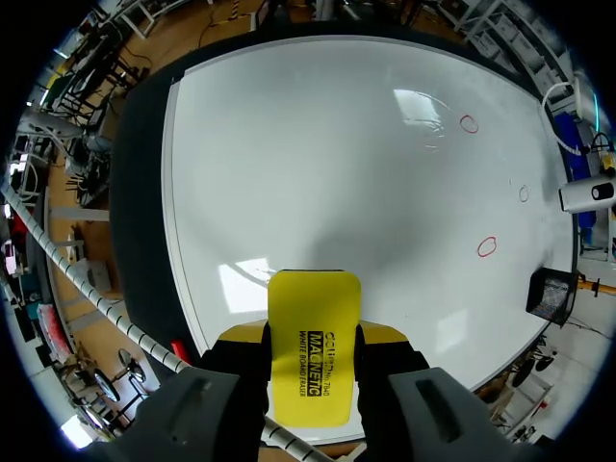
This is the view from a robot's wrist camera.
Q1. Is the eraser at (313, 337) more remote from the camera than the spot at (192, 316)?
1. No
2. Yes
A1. 1.

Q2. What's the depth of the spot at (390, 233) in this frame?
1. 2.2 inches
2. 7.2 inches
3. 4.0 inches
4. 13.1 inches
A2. 2.

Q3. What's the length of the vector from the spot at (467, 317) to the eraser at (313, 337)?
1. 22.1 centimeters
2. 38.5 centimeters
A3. 1.

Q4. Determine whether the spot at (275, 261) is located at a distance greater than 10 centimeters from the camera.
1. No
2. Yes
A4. 2.

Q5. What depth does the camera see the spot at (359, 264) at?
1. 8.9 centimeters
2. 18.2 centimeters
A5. 2.

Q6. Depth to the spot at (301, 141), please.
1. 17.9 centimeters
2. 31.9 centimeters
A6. 1.

